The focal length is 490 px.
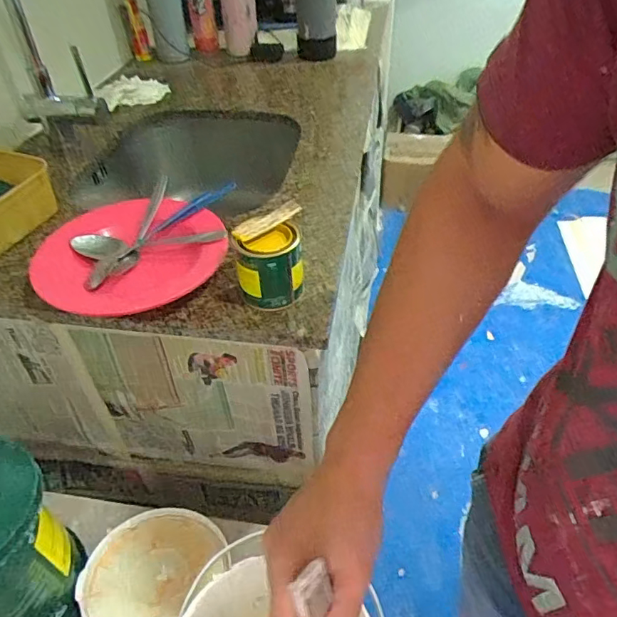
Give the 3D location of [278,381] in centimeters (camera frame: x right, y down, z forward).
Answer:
(-3.7, 9.0, 61.1)

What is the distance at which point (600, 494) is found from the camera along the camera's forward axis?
0.237 meters

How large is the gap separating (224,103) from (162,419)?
66.7cm

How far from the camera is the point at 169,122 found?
3.322 ft

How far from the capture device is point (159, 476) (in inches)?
32.77

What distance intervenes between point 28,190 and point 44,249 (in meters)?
0.122

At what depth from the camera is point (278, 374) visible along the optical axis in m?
0.602

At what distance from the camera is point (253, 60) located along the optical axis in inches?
48.23

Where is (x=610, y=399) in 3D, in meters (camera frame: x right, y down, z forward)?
(0.138, 0.041, 0.225)

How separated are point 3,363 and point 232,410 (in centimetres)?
32.8

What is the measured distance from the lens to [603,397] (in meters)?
0.230

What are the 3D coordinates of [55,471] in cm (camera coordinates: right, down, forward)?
(-46.0, 29.5, 89.8)

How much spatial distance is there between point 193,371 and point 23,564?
0.264 meters

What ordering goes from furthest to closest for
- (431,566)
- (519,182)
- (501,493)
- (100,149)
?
(431,566)
(100,149)
(501,493)
(519,182)

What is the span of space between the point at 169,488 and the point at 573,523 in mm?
730

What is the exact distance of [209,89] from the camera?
3.588 ft

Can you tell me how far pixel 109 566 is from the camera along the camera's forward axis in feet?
2.030

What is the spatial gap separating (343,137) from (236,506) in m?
0.674

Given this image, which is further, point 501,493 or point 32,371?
point 32,371

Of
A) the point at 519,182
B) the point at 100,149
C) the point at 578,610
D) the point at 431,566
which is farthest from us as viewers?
the point at 431,566

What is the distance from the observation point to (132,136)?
3.298 ft

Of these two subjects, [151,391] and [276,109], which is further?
[276,109]

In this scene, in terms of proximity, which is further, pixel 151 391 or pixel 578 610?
pixel 151 391
